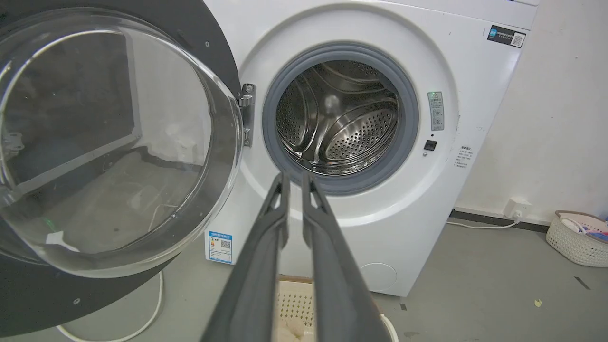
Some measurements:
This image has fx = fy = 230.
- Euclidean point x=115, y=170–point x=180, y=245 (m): 0.127
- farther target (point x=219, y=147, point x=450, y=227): point x=450, y=227
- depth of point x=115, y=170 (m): 0.265
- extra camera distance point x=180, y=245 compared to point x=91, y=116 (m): 0.085
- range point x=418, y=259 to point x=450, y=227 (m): 0.617
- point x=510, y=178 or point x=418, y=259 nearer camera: point x=418, y=259
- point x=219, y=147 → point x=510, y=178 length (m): 1.304
